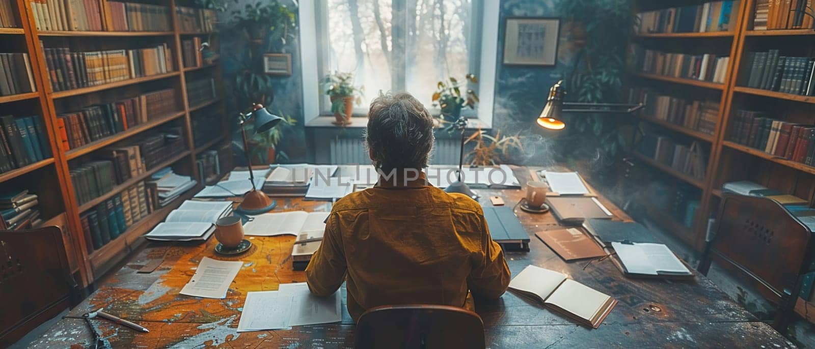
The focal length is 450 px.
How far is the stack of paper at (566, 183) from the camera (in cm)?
241.2
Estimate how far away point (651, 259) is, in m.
1.626
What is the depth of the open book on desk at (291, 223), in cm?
191.4
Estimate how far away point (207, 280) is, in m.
1.509
